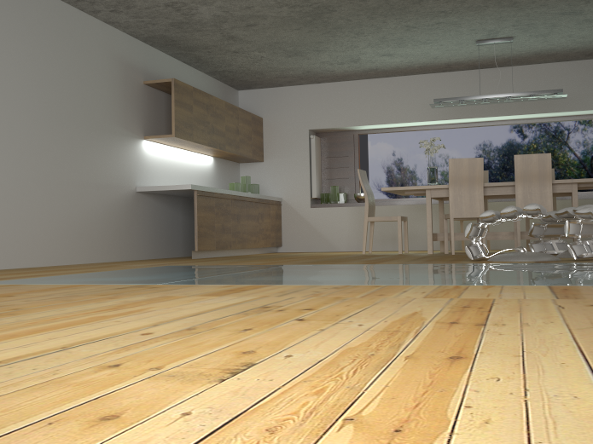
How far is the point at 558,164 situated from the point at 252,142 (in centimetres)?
419

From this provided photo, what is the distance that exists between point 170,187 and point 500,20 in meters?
3.90

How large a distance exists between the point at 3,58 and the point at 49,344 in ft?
16.8

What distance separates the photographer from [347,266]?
541cm

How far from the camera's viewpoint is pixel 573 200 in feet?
26.3

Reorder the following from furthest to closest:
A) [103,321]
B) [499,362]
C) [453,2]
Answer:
1. [453,2]
2. [103,321]
3. [499,362]

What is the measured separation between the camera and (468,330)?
1686 millimetres

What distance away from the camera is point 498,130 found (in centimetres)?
1071

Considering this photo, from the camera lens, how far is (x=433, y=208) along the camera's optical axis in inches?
414

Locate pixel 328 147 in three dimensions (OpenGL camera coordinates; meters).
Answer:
(0.48, 1.12, -11.32)

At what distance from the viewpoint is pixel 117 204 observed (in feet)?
25.4

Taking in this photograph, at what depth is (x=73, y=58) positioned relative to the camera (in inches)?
276

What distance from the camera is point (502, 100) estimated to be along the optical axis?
28.8 ft

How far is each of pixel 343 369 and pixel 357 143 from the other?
10156mm

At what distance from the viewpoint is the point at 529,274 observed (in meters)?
3.90

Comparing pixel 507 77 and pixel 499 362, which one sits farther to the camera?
pixel 507 77

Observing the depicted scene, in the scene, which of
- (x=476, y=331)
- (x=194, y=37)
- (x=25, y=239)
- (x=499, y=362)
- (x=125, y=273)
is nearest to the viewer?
(x=499, y=362)

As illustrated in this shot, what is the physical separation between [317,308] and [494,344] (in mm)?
827

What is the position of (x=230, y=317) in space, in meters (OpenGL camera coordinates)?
(-0.18, -0.25, -2.02)

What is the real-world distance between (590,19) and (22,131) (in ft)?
19.3

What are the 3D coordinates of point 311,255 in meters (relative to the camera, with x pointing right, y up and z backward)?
(0.18, -0.39, -9.01)

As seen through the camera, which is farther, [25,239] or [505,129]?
[505,129]

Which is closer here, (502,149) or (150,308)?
(150,308)
